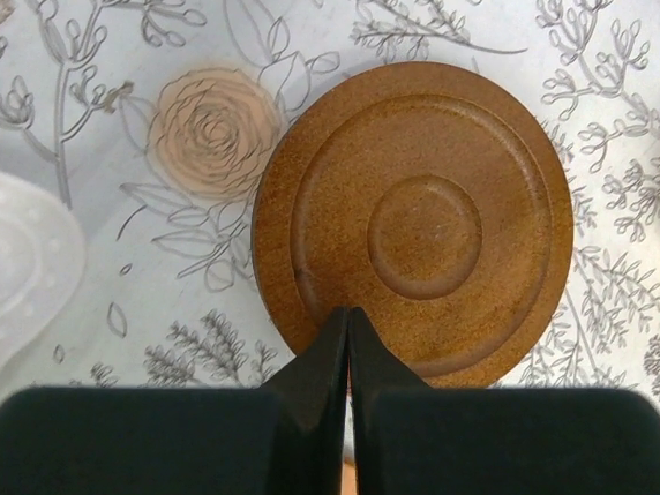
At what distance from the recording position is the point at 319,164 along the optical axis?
151 millimetres

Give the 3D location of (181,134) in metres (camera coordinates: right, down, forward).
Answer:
(-0.043, -0.033, 0.147)

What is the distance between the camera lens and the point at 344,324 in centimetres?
12.6

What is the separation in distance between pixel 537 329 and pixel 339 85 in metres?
0.105

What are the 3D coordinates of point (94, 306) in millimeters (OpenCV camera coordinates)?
(-67, 17, 144)

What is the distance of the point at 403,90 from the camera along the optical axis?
0.502 ft

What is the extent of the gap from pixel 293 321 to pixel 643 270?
0.143 m

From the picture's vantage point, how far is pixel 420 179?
157 millimetres

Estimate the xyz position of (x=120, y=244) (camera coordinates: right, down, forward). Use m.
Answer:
(-0.060, -0.001, 0.145)

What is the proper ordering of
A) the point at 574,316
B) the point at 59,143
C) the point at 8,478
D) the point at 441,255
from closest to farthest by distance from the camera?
the point at 8,478 < the point at 59,143 < the point at 441,255 < the point at 574,316

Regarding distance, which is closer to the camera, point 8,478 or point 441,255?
point 8,478

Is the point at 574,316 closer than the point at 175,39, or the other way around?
the point at 175,39

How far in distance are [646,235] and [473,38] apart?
105mm

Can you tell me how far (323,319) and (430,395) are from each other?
0.396 feet

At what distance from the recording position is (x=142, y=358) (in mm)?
148

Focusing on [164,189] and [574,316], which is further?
[574,316]

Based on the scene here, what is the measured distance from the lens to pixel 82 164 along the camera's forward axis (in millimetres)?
141

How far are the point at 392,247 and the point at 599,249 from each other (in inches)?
3.47

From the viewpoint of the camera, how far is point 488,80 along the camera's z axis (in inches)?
6.24

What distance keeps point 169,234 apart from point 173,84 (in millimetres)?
43

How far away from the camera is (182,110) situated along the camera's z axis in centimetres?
14.6

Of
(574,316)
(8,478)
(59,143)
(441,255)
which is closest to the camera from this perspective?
(8,478)

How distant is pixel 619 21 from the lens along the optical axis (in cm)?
18.1
